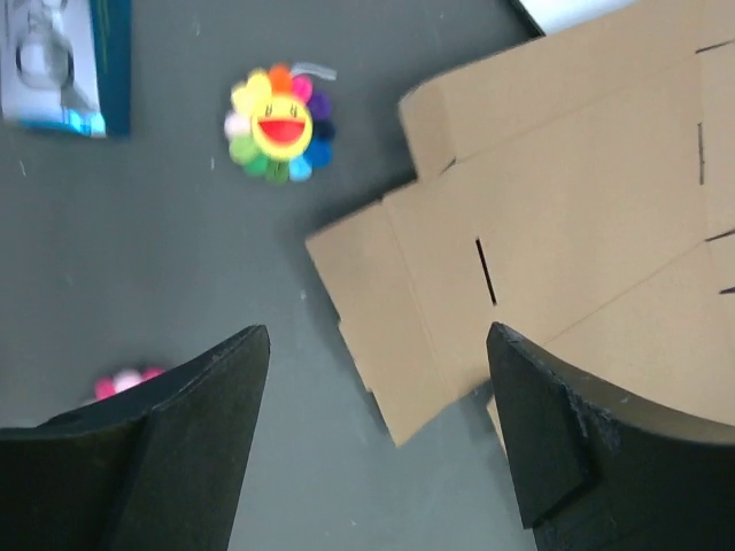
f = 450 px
> Turning the picture 90 degrees anticlockwise into portrait, which half would hold the pink flower plush, the bottom or top?
bottom
> Does the slit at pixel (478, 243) appear somewhere other than left of the photo's centre?
yes
> If the picture loses rows of pixels from its top, does the rainbow flower toy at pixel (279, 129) outlast the slit?
no
> Seen from the camera, which direction should I sweep my arm to get from the pink flower plush over to the rainbow flower toy: right or left?
right
> To set a block down between the slit and the rainbow flower toy in the image, which side of the slit should it go on, right or left?
left
